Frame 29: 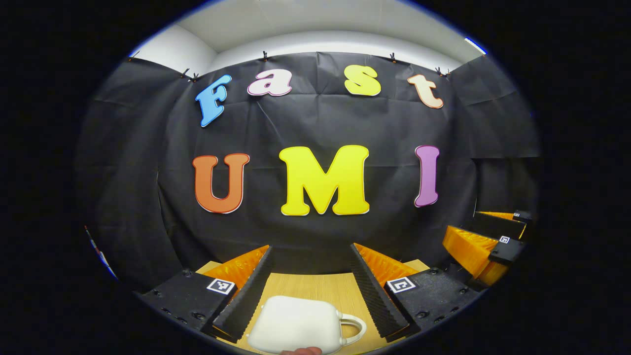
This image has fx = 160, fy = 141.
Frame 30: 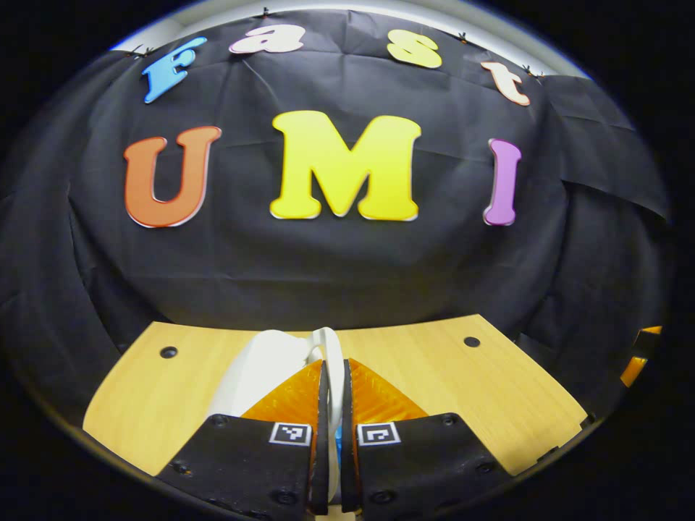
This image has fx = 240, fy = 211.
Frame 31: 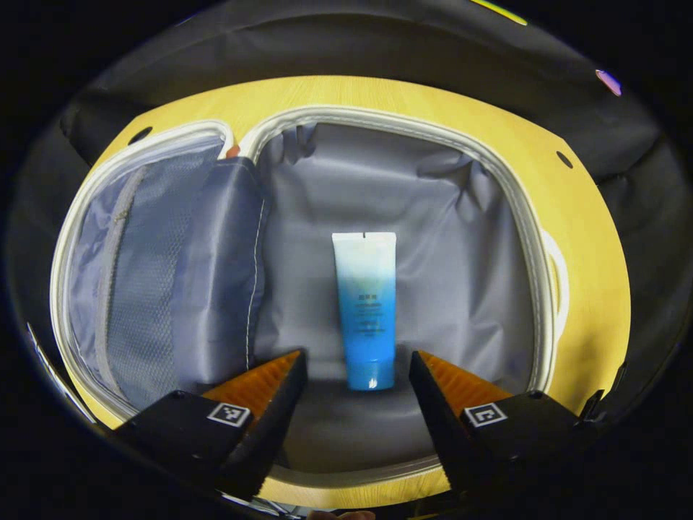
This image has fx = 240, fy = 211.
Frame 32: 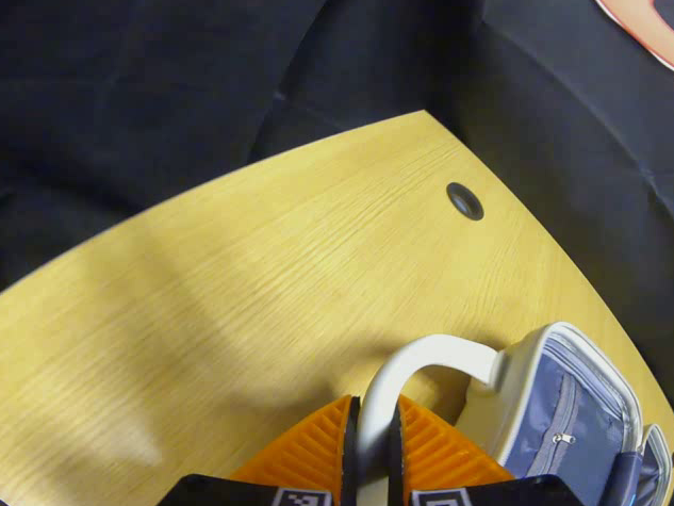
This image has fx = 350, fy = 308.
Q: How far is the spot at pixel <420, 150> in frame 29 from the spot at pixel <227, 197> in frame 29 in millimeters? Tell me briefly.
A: About 854 mm, straight-line.
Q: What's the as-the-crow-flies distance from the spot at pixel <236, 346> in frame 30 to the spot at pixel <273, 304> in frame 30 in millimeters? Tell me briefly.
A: The distance is about 157 mm.
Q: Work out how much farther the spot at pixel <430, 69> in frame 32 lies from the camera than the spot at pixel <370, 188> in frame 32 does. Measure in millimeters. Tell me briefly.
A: 125 mm farther.
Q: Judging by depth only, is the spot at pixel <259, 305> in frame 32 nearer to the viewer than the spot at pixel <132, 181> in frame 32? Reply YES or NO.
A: YES
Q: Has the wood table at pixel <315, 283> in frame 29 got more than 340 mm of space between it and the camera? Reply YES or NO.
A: YES
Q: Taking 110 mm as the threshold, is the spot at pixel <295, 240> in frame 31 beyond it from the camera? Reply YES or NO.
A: YES
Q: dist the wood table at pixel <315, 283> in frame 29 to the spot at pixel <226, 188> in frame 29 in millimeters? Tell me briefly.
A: Around 585 mm.
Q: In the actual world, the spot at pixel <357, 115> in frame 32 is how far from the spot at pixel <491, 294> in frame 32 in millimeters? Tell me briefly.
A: Looks like 364 mm.
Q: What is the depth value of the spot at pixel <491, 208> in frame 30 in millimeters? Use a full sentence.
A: The spot at pixel <491, 208> in frame 30 sits about 548 mm away.
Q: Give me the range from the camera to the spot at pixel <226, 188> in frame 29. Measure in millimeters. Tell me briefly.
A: 579 mm.
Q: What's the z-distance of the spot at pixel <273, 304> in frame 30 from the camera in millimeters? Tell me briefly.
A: It's roughly 546 mm from the lens.
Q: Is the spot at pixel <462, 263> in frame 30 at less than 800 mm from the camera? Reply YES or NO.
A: YES
